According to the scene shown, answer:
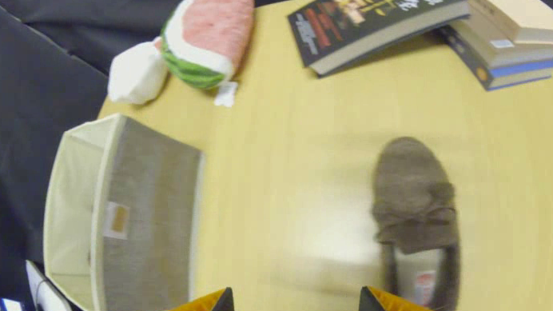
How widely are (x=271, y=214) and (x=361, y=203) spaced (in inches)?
4.51

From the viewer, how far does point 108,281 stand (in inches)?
7.91

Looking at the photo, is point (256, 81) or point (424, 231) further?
point (256, 81)

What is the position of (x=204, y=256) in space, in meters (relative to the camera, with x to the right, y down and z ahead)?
(-0.108, 0.163, 0.336)

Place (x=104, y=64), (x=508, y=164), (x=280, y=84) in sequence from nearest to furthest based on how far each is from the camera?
(x=508, y=164)
(x=280, y=84)
(x=104, y=64)

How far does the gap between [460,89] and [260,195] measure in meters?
0.332

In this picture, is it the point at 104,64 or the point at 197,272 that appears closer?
the point at 197,272

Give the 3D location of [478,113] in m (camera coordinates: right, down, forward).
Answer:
(0.266, -0.075, 0.263)

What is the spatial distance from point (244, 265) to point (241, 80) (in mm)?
349

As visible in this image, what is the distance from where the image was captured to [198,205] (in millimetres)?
371

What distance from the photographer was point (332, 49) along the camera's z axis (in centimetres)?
32.9

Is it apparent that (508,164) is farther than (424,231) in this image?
Yes

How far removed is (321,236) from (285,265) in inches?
2.44

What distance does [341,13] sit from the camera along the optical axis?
33.4 cm

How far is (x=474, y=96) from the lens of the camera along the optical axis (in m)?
0.273

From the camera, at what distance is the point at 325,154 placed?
32.6 cm

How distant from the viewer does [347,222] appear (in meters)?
0.279

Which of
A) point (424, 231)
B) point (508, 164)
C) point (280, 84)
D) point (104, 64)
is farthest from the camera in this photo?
point (104, 64)

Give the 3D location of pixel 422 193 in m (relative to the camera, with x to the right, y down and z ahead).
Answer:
(0.126, 0.036, 0.196)

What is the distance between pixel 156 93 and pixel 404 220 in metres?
0.542

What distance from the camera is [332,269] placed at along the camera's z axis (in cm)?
26.3

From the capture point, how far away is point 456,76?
0.964 ft

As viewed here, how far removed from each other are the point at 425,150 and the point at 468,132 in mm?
112
